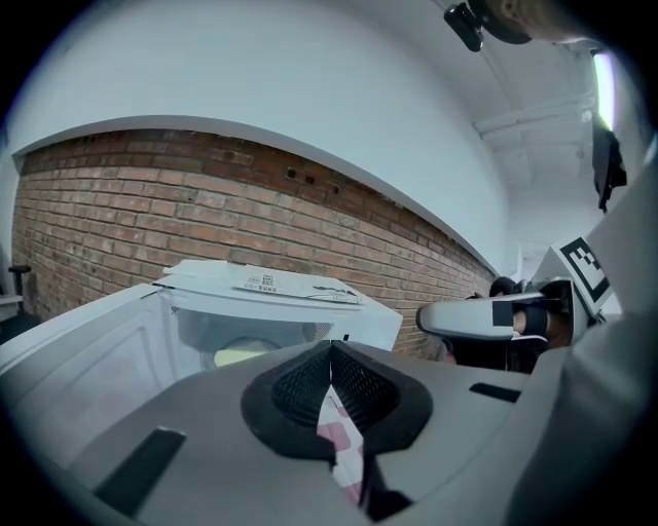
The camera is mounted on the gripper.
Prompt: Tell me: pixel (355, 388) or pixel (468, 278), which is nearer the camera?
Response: pixel (355, 388)

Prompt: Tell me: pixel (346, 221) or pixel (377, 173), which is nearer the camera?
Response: pixel (377, 173)

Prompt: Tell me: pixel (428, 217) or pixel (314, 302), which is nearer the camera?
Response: pixel (314, 302)

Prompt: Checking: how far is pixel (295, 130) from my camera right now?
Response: around 0.394 m

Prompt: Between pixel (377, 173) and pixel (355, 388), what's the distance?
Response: around 0.644 m

